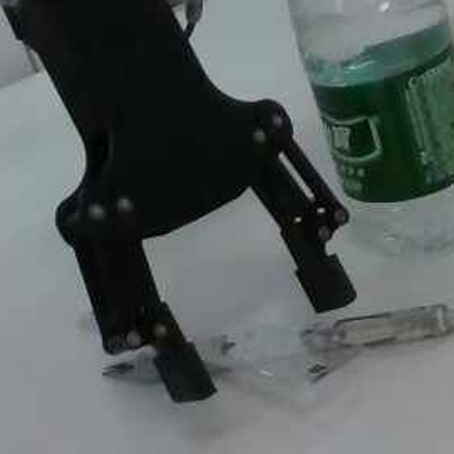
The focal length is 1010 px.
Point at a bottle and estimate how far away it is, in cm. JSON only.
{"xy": [377, 77], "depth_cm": 39.0}
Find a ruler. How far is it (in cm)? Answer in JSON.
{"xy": [263, 355], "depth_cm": 38.7}
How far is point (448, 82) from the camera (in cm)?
39.8
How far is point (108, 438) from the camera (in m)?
0.38
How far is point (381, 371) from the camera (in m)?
0.37
